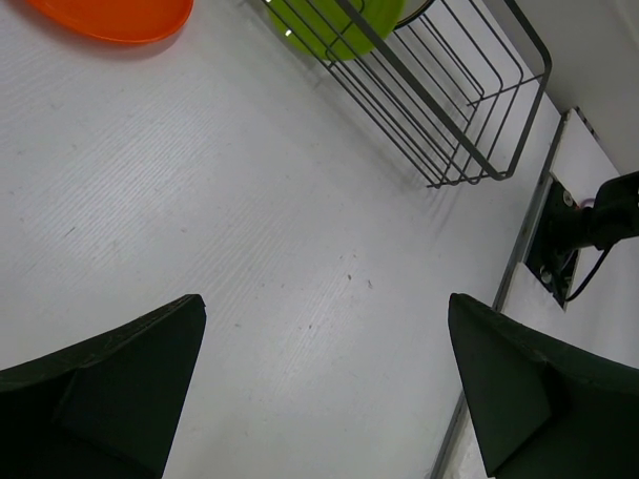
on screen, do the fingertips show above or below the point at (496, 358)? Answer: above
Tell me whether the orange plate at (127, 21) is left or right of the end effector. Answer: left
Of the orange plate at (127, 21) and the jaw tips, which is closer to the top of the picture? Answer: the orange plate at (127, 21)
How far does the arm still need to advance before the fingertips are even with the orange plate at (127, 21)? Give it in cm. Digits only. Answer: 29.1
